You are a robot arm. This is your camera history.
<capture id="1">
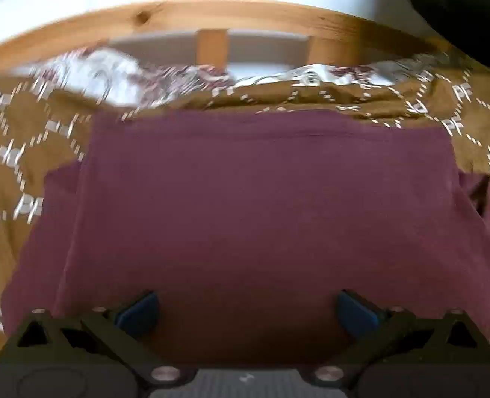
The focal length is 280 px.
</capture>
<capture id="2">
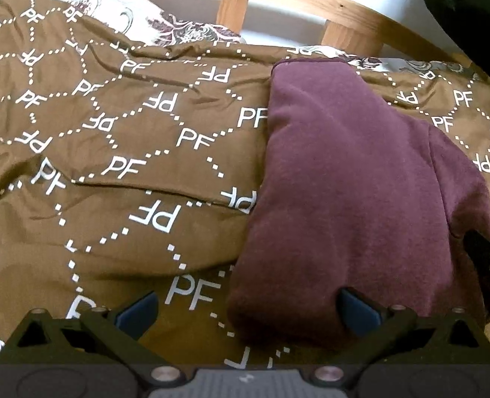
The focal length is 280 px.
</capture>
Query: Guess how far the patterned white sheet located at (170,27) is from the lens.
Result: It's 37.4 centimeters away.
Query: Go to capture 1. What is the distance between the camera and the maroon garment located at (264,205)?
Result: About 20.9 centimeters.
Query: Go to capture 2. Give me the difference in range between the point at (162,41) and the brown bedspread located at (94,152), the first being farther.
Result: My estimate is 14.6 centimeters.
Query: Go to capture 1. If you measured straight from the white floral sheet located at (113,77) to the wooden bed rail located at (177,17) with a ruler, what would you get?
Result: Looks like 13.0 centimeters.
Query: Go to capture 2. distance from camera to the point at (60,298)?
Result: 13.5 centimeters from the camera.
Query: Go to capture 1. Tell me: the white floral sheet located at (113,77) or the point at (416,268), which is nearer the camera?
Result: The point at (416,268) is in front.
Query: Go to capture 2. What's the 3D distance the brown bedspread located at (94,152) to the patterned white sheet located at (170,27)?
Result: It's about 28.2 centimeters.
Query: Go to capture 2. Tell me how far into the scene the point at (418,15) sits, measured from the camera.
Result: The depth is 41.2 centimeters.
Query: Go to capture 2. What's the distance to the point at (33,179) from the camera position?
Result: Depth: 17.2 centimeters.
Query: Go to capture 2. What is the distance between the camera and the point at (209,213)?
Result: 21.1 centimeters from the camera.
